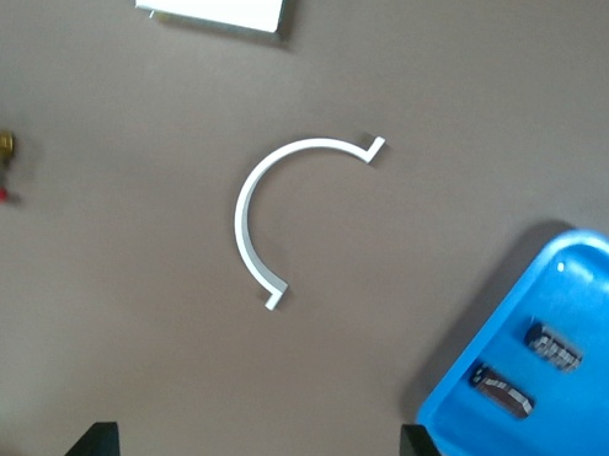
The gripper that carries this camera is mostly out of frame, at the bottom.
Along the viewing direction, how far away is the curved strip? Roughly is fine. Tell me briefly. Answer: Roughly 485 mm from the viewpoint.
